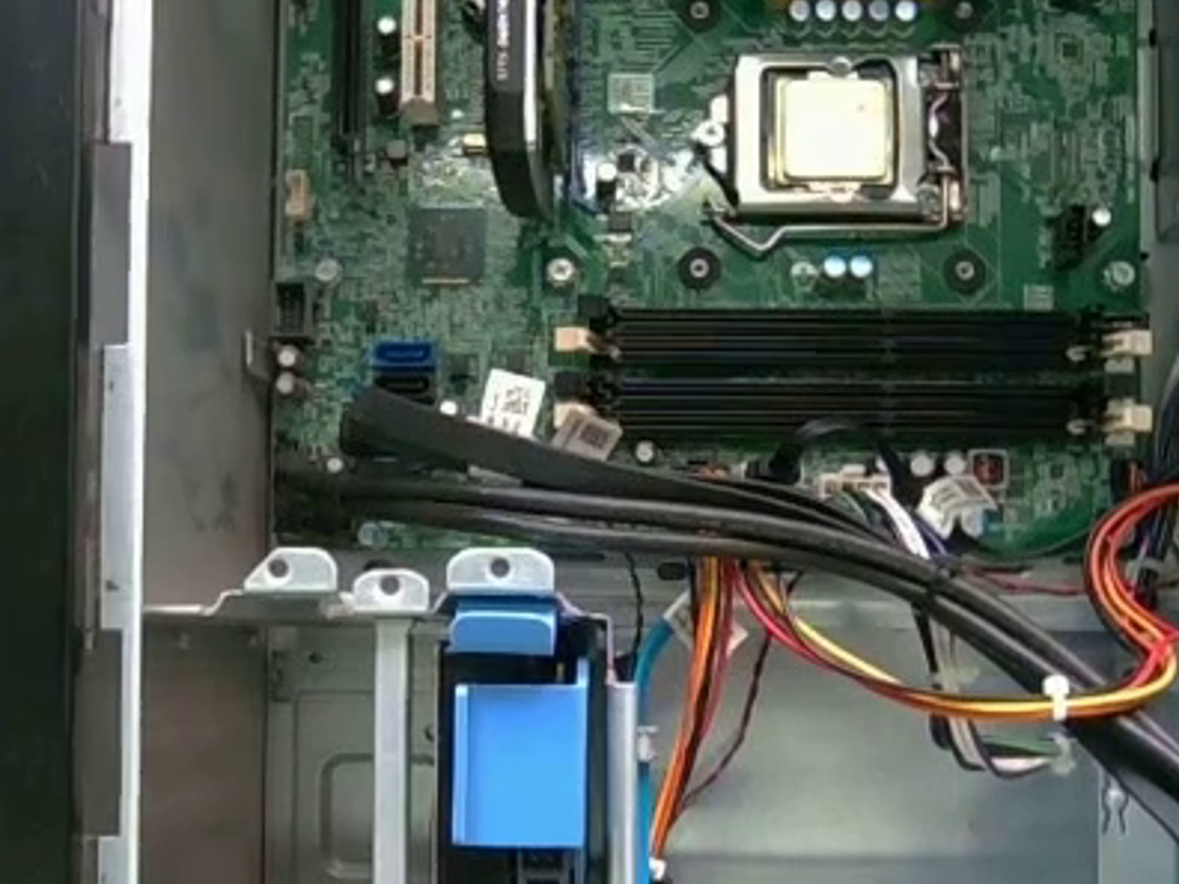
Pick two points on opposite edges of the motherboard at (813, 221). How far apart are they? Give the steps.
True span ≈ 24.5 cm
Endpoints: (278, 221), (1138, 221)
Span in the image = 1138 − 278 = 860 px
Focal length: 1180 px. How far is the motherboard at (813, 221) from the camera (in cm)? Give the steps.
Depth = focal length × true span / span in the image = 1180 × 24.5 / 860 = 33.6 cm
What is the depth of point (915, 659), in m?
0.348
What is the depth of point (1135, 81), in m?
0.334
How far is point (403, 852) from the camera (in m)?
0.193
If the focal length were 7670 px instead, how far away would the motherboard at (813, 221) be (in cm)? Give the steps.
Depth = focal length × true span / span in the image = 7670 × 24.5 / 860 = 218.5 cm
